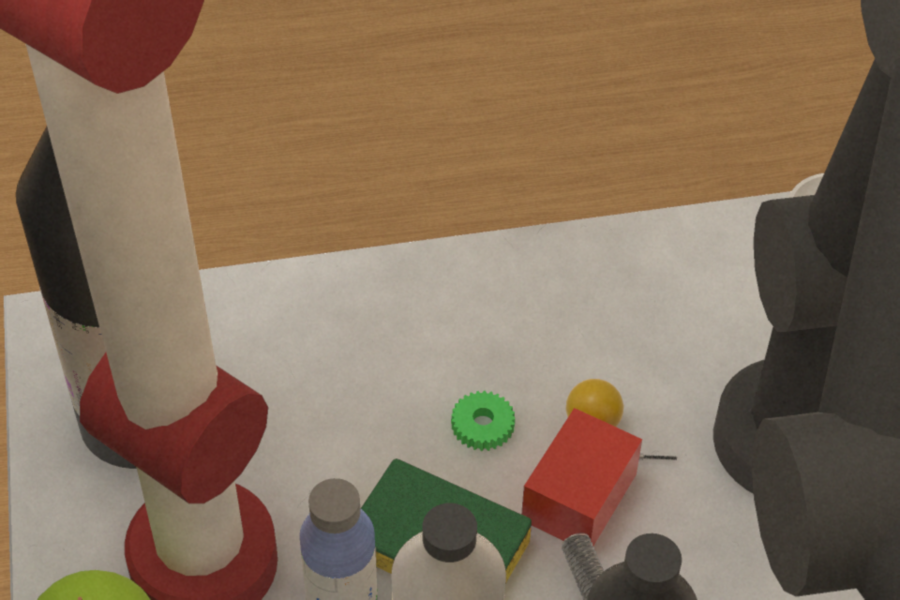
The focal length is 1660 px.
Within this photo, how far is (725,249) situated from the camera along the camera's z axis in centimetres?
126.8

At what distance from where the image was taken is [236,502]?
102.8 centimetres

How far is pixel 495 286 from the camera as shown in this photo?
124.2cm

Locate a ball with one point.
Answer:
[596,400]

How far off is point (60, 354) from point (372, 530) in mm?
238

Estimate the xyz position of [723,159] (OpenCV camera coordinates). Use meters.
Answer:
(0.391, -0.200, 2.381)

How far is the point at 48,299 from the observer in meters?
1.019

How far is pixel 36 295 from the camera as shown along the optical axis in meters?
1.232

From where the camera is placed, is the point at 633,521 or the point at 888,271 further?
the point at 633,521

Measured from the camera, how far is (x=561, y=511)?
3.539 feet

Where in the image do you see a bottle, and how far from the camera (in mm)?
(337, 545), 980 mm

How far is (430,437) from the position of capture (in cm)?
115.5

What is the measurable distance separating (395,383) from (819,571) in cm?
50.7

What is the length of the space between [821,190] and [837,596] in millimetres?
293

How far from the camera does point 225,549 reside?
1036 mm

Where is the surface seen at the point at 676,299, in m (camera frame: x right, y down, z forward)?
(0.168, 0.000, 1.236)

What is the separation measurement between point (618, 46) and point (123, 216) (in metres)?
1.829
